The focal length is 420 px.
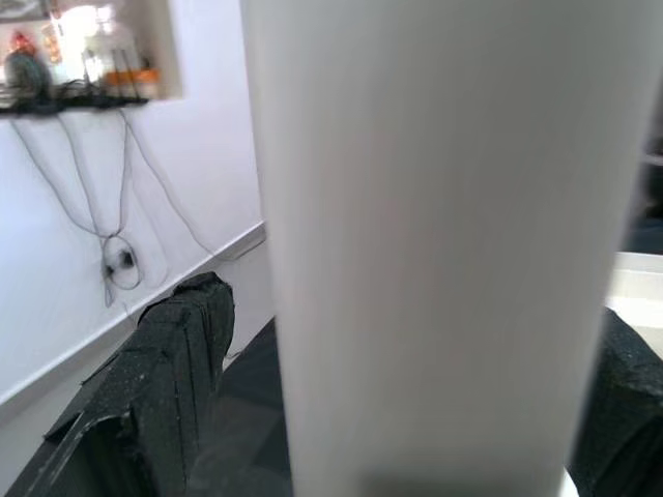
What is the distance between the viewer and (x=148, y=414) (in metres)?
0.06

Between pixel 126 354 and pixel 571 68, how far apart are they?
0.227 ft

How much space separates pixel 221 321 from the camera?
0.09m

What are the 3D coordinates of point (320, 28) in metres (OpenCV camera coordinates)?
(-0.001, -0.018, 0.036)

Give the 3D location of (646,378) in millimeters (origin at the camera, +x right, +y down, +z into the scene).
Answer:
(45, 19, 61)

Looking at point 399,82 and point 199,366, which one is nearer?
point 399,82

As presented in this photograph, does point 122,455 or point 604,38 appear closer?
point 604,38

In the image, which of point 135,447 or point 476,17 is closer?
point 476,17

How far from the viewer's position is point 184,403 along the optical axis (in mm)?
71

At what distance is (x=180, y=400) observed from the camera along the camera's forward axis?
7.0 cm

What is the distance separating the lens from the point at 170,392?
6.7 centimetres

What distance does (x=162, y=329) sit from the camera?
72 millimetres

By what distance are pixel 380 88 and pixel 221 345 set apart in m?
0.07

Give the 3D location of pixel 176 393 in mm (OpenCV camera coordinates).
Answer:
(-26, 24, 69)

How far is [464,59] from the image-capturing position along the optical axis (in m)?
0.03

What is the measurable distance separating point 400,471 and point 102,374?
47mm

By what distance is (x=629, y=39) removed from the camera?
0.115 ft

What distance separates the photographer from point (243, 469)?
0.903ft
